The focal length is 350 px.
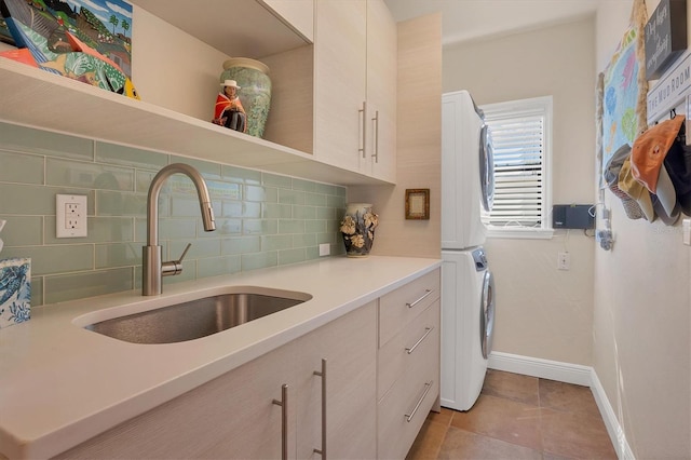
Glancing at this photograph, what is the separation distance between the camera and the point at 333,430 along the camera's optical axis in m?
0.93

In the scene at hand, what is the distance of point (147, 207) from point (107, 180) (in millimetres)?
145

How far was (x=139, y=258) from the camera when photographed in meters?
1.12

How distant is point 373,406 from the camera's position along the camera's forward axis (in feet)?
3.85

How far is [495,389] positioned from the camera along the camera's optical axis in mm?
2494

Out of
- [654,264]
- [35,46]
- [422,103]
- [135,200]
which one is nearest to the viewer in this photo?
[35,46]

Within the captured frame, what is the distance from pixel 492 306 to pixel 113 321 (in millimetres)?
2480

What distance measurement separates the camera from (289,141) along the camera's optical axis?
1.39 metres

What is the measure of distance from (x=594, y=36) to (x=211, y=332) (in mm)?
3149

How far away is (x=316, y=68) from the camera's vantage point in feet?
4.51

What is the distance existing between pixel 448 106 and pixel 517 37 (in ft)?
3.94

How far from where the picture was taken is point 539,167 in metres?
2.75

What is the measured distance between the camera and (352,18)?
1646mm

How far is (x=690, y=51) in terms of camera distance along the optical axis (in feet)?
3.36

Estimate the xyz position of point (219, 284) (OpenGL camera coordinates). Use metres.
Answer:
(-0.43, -0.19, -1.22)

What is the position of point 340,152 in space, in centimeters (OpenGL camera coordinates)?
(-2, 34, -155)

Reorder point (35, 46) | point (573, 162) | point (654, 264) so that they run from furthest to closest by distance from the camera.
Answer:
point (573, 162) → point (654, 264) → point (35, 46)

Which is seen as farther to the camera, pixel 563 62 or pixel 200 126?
pixel 563 62

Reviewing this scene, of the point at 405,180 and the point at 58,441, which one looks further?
the point at 405,180

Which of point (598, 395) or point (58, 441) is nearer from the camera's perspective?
point (58, 441)

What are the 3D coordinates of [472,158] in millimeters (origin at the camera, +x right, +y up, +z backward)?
(774, 438, -2160)

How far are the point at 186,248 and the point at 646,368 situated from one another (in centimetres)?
183

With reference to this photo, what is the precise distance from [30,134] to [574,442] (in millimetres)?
2642
